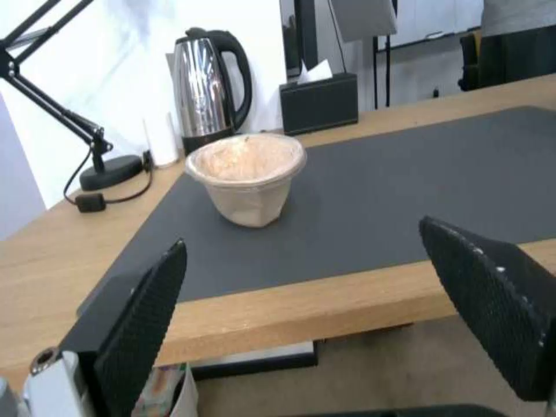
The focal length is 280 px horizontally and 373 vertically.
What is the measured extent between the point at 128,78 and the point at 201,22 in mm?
265

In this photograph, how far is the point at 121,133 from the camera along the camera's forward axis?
0.91m

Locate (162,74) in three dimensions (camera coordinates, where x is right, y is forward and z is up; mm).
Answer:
(-354, 853, 316)

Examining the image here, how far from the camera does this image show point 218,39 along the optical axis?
29.79 inches

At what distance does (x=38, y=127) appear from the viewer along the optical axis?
0.91 m

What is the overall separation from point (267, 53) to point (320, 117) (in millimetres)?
209

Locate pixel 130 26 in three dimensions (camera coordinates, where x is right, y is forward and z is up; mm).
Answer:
(-435, 818, 409)

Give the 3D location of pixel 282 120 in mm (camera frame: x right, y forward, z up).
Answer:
(11, 879, 214)

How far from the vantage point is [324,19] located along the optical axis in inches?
99.83

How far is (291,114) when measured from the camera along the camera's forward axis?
84.2cm

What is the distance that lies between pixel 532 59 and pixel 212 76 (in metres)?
1.11

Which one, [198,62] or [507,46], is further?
[507,46]

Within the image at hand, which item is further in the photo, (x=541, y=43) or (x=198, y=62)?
(x=541, y=43)

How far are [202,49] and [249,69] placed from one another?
5.27 inches

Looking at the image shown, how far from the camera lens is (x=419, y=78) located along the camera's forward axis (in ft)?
8.90

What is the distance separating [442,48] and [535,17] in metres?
1.97

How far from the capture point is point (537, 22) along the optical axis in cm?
93.1

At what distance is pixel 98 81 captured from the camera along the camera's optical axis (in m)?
0.87

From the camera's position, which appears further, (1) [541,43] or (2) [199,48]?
(1) [541,43]

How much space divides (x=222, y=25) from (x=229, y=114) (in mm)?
205

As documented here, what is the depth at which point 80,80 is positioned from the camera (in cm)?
86.9
